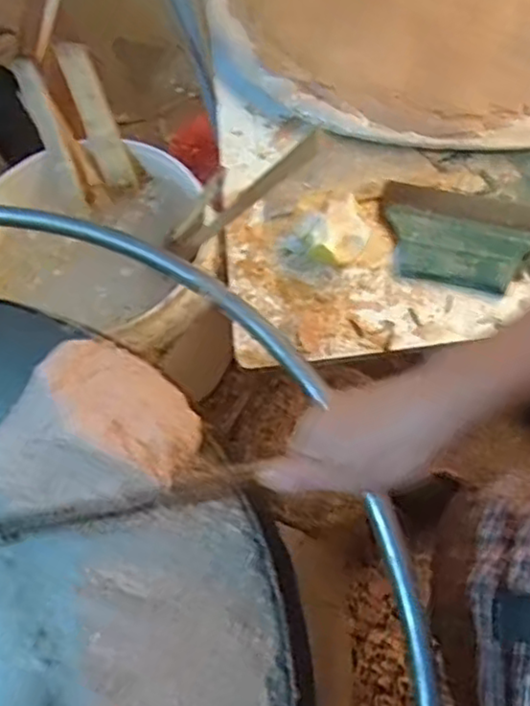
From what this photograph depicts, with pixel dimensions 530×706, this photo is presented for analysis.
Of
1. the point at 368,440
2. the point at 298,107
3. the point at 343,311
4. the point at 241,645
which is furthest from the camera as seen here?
the point at 298,107

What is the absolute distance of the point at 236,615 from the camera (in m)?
0.47

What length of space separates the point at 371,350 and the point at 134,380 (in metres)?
0.31

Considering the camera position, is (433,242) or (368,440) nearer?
(368,440)

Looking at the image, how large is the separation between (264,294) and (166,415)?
0.31 m

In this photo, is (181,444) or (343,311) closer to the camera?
(181,444)

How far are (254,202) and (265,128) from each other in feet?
0.40

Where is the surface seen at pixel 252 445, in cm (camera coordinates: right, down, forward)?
(-1.4, 14.7, 115.8)

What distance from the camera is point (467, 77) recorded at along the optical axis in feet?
2.63

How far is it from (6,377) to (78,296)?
13.24 inches

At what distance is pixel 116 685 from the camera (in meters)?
0.47

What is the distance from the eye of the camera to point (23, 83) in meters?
0.83

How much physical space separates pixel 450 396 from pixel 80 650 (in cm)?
28.9

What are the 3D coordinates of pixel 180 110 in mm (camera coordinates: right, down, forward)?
(-213, -633, 1767)

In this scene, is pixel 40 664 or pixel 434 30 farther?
pixel 434 30

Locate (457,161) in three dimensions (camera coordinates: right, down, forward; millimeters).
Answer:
(239, -238, 806)

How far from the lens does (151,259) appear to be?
62.3cm

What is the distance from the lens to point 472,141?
0.80m

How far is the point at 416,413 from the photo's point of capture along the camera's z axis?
392mm

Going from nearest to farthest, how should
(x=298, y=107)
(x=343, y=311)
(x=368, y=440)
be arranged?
1. (x=368, y=440)
2. (x=343, y=311)
3. (x=298, y=107)

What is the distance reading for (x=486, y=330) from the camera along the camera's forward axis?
723mm

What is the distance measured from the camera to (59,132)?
85.5 cm

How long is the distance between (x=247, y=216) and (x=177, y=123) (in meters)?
1.08
